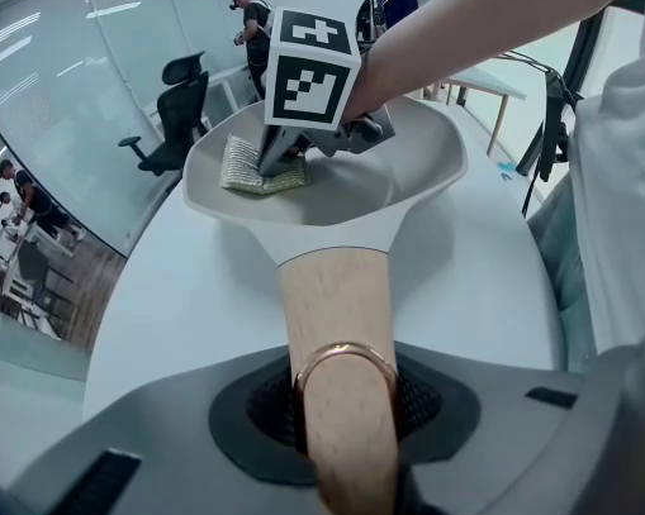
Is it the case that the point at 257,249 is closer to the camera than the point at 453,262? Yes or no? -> no
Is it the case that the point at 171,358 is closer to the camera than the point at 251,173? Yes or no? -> yes
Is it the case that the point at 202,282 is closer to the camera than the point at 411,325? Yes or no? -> no
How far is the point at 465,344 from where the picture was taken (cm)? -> 14.2 centimeters
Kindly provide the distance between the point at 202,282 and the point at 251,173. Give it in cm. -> 15.8 centimeters
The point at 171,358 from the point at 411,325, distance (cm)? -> 25.0 centimeters
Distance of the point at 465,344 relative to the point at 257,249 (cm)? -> 24.2 centimeters
